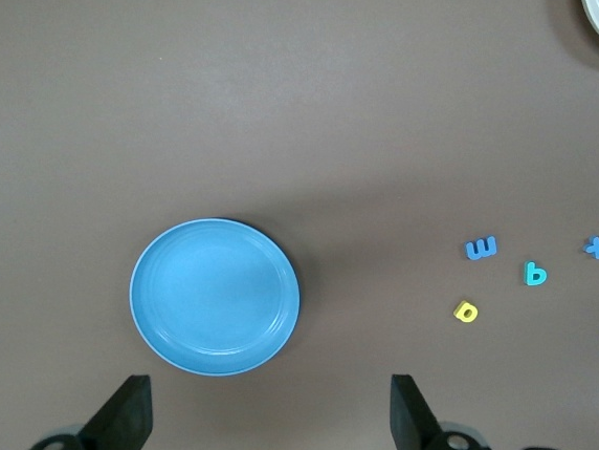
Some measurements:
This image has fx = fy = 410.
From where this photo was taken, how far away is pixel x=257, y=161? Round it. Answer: Approximately 47 centimetres.
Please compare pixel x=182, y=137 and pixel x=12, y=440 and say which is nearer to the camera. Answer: Pixel x=182, y=137 is the nearer one.
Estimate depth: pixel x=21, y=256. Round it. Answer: It's roughly 48 centimetres from the lens.
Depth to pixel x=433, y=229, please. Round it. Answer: Estimated at 49 centimetres.
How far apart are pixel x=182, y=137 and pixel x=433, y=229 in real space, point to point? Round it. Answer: roughly 31 centimetres
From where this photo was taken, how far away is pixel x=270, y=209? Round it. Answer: I'd say 48 centimetres.
